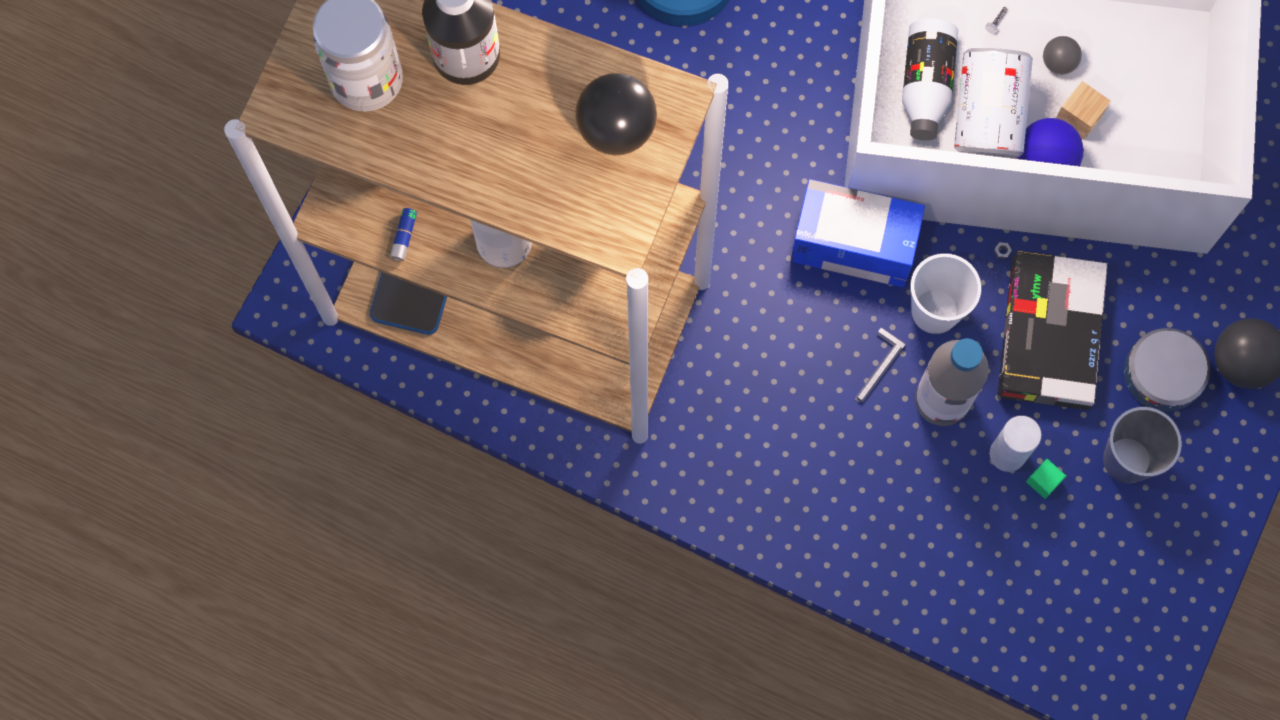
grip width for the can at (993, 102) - 0.07m.
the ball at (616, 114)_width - 0.06m.
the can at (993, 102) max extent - 0.11m.
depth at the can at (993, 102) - 2.14m.
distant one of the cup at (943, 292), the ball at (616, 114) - The cup.
